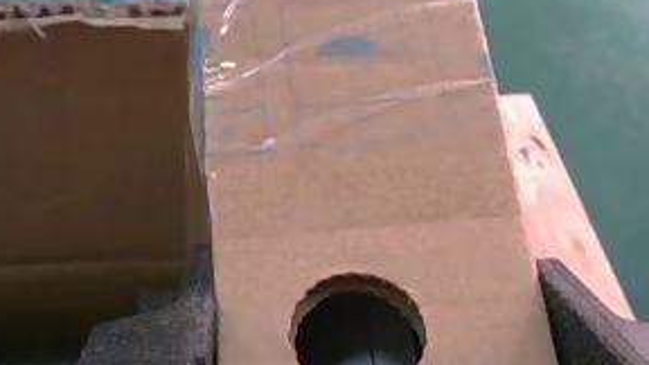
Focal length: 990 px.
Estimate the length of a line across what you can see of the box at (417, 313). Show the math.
Physical size ≈ 4.7 cm
Edge pixels: (221, 327), (543, 305)
Size in pixels = √((543 − 221)² + (327 − 305)²) = 323 px
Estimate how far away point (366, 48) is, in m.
0.164
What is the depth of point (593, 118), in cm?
209.3
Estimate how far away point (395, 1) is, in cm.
17.0
